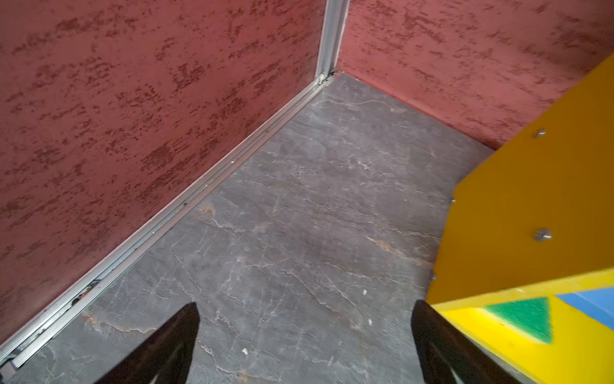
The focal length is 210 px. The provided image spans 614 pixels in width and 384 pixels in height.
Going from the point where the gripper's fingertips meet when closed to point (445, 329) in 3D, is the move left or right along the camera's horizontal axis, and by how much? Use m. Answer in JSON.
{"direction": "right", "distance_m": 0.049}

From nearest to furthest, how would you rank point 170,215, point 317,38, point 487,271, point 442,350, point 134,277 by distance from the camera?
point 442,350 → point 487,271 → point 134,277 → point 170,215 → point 317,38

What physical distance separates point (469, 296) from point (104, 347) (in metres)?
0.346

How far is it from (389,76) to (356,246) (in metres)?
0.376

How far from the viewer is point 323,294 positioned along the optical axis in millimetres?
253

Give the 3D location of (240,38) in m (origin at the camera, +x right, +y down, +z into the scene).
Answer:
(-0.088, -0.193, 0.294)

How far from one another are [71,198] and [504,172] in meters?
0.466

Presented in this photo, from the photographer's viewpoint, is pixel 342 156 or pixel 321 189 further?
pixel 342 156

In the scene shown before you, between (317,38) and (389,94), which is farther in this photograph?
(389,94)

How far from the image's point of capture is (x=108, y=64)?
190 mm

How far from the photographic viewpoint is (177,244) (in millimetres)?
262

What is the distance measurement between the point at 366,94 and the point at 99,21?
1.371ft

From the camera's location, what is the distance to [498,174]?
10.01 inches

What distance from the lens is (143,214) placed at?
308 mm

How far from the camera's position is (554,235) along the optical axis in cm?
14.9

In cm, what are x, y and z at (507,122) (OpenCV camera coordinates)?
(38.0, -11.9, 40.5)

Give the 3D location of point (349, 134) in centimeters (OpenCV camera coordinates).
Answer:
(8.2, -9.5, 39.4)

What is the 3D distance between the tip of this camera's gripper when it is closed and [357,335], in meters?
0.181

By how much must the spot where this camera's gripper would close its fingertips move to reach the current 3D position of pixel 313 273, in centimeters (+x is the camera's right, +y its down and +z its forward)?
(1.1, 4.4, 16.8)

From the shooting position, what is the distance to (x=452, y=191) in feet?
1.160

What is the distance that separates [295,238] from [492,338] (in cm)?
24.2

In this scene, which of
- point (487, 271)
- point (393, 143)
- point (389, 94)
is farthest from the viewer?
point (389, 94)

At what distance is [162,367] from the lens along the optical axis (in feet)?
0.240

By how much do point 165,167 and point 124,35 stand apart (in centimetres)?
15.2

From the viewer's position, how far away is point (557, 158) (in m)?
0.184

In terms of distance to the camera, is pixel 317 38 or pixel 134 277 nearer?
pixel 134 277

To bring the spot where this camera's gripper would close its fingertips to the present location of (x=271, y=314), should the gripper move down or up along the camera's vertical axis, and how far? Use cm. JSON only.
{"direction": "down", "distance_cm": 7.7}
